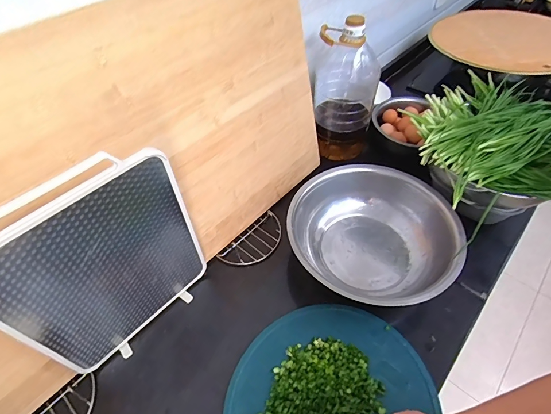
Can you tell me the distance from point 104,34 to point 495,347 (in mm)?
1579

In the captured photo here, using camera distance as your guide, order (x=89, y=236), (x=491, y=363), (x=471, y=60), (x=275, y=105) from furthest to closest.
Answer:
1. (x=491, y=363)
2. (x=471, y=60)
3. (x=275, y=105)
4. (x=89, y=236)

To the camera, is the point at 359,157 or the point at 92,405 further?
the point at 359,157

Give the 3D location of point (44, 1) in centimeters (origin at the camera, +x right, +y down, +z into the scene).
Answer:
(-28.1, -24.9, 39.3)

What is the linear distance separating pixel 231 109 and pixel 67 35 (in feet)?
0.937

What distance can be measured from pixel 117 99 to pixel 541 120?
0.885 m

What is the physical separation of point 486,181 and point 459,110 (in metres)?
0.213

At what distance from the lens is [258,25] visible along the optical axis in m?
0.611

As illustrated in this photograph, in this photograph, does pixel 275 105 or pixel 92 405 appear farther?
pixel 275 105

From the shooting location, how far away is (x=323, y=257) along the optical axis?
2.449 ft

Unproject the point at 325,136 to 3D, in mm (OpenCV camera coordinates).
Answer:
(140, -197, 917)

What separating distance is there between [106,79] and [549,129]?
912 millimetres

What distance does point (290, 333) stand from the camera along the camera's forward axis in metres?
0.623

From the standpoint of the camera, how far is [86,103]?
448 mm

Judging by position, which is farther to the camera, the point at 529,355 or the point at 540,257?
the point at 540,257

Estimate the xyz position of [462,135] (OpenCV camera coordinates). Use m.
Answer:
(0.391, -0.149, 0.692)

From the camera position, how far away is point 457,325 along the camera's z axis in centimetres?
63.8

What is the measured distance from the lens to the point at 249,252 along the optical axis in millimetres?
758

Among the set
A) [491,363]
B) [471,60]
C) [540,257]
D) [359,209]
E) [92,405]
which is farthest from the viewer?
[540,257]

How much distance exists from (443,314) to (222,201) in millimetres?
497

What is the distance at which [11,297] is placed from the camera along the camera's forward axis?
15.84 inches

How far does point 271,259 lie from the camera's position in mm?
724

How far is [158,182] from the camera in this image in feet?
1.600
